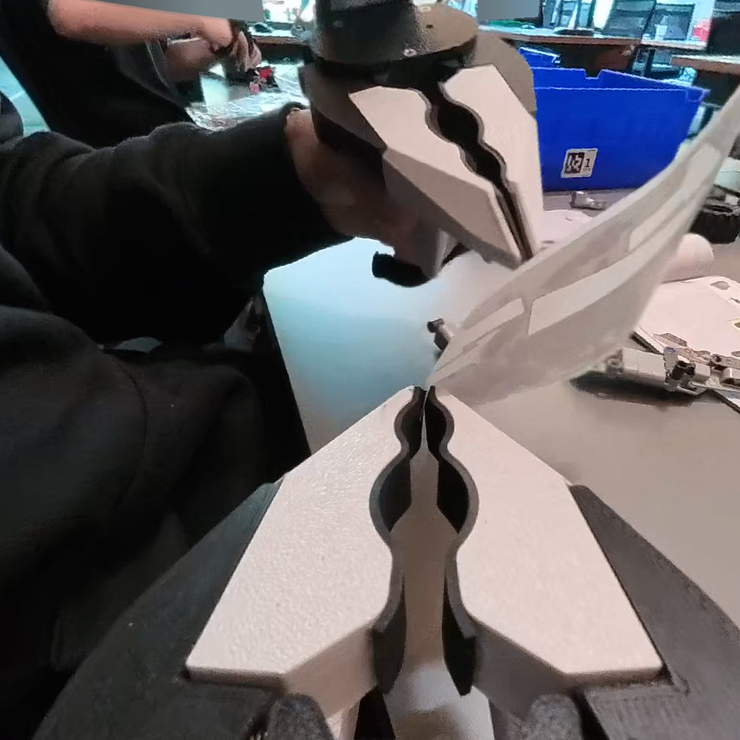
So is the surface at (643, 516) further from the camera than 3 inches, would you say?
yes

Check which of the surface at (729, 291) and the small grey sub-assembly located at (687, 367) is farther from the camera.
the surface at (729, 291)

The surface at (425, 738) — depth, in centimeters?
about 12.9 centimeters

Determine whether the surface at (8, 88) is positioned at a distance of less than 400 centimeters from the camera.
yes

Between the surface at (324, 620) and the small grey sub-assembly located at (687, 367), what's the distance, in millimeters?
about 269 millimeters

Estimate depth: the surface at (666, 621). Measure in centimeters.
about 6.1 centimeters

